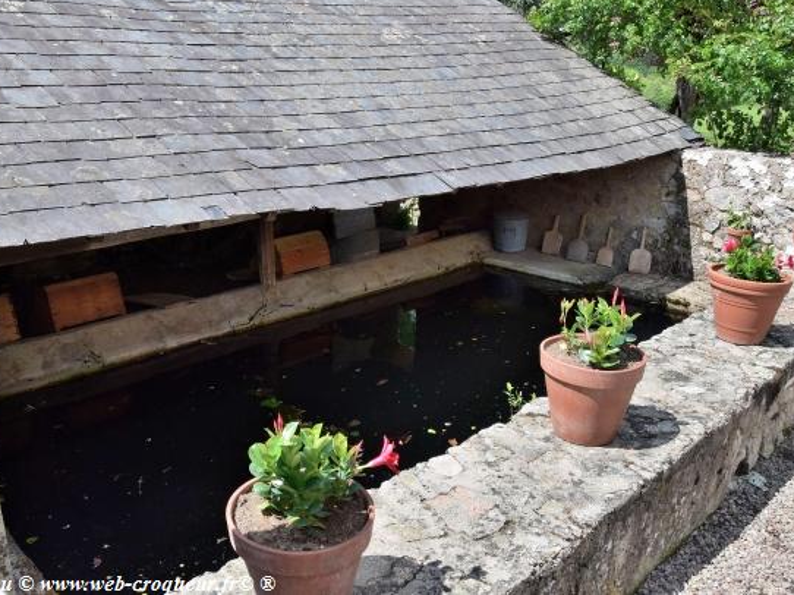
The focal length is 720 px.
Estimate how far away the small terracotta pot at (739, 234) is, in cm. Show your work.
Endpoints: (725, 232), (753, 235)
Real size ≈ 29.4 cm
Size in pixels = √((753 - 725)² + (235 - 232)²) = 28 px
Distance from the camera = focal length × real size / size in pixels = 720 × 29.4 / 28 = 756.0 cm
